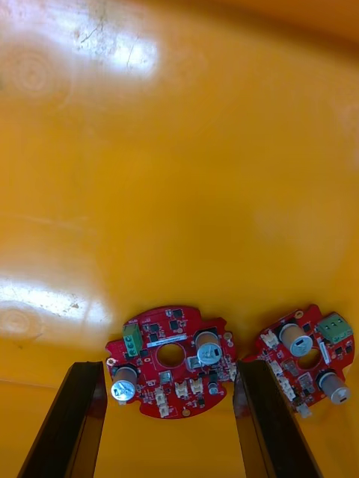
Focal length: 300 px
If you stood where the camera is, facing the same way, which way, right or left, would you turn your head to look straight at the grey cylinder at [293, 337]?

right

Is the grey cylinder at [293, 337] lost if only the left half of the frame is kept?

yes

